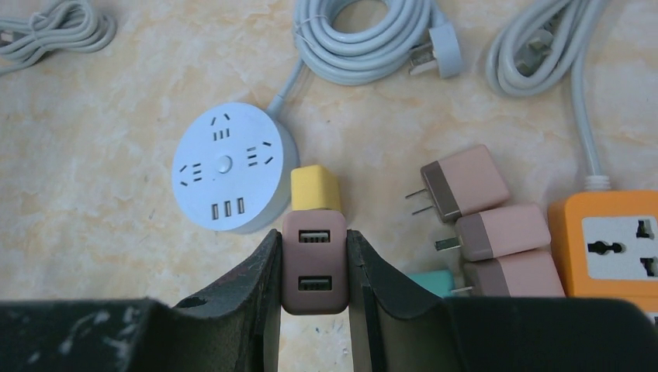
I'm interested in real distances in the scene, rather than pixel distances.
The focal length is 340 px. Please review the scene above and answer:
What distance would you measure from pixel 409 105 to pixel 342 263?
0.17 metres

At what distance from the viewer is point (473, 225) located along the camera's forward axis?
0.639ft

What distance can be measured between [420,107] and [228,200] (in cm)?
16.7

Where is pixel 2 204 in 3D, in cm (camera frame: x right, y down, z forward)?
(-39.7, 1.9, 40.4)

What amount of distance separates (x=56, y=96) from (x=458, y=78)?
1.511 feet

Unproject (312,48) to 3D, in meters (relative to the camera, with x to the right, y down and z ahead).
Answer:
(-0.013, -0.107, 0.255)

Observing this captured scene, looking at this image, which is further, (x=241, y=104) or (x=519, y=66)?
(x=241, y=104)

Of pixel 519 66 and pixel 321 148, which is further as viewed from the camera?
pixel 321 148

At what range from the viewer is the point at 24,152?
40.8cm

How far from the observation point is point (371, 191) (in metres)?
0.26

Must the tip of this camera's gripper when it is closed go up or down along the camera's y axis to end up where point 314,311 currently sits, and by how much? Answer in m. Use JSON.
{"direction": "down", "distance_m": 0.026}

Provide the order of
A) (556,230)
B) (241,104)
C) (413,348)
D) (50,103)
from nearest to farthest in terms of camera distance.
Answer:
(413,348) < (556,230) < (241,104) < (50,103)

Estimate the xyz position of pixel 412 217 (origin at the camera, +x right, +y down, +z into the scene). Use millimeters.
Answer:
(61, 21, 246)

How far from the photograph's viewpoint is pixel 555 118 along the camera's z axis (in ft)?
0.74

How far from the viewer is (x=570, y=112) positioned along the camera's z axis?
0.737ft

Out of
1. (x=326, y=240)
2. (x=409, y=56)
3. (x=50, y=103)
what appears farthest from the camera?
(x=50, y=103)

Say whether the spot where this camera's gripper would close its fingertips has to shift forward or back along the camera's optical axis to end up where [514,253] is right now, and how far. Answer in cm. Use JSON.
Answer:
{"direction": "forward", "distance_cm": 3.9}

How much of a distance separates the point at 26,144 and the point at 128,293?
0.26 metres

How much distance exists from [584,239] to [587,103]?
0.326ft

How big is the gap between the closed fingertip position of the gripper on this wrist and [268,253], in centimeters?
4.4

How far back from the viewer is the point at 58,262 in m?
0.36

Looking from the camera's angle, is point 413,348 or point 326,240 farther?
point 326,240

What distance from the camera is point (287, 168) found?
26.1 cm

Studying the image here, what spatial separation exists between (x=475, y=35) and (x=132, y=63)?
1.162ft

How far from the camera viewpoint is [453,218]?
21.4cm

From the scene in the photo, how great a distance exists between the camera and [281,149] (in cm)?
25.8

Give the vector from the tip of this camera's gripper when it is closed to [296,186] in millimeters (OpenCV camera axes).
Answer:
(-19, -22, 88)
